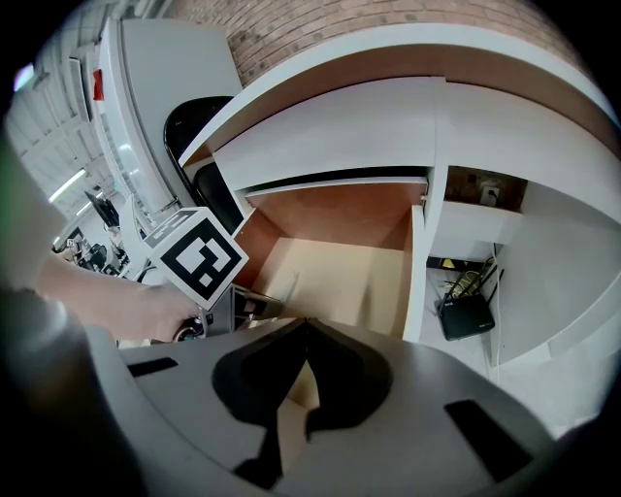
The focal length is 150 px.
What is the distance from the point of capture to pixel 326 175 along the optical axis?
0.183 meters

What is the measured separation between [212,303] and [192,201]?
18.71 inches

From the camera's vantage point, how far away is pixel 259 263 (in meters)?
0.316

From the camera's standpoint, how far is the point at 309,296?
24.0 centimetres

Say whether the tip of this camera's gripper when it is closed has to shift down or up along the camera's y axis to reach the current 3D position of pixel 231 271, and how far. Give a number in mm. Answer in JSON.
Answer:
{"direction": "up", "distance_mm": 30}

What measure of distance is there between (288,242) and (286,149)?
21.2 centimetres

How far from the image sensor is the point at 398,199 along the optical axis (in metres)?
0.151

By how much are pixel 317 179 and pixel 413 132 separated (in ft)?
0.411

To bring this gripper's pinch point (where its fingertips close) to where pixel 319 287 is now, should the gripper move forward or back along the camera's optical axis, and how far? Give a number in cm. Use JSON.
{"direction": "forward", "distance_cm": 13.6}

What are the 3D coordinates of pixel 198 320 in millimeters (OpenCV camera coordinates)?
(-109, 73, 115)

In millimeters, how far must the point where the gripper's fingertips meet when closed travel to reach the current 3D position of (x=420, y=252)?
119

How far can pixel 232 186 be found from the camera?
0.803 ft

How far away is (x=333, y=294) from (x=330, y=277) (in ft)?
0.104

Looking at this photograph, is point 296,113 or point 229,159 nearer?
point 296,113

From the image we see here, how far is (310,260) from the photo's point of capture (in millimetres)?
283

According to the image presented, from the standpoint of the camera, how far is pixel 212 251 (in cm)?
11.1

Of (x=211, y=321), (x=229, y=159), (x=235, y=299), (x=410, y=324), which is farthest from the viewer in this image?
(x=229, y=159)

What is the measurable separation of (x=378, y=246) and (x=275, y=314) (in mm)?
201

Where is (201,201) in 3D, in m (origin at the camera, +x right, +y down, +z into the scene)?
(-0.354, -0.148, 0.408)

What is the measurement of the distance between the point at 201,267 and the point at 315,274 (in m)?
0.189

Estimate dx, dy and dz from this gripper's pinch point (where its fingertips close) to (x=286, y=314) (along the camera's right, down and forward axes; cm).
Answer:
(-3.2, 6.2, 12.9)

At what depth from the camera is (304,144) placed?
0.139 metres

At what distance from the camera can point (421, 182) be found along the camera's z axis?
12.2 cm

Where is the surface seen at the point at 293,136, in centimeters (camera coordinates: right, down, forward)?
(-1.7, -11.9, 13.6)

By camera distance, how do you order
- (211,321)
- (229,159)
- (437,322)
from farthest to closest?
(437,322) → (229,159) → (211,321)

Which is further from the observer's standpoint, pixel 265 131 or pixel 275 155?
pixel 275 155

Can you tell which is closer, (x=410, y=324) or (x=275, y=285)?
(x=410, y=324)
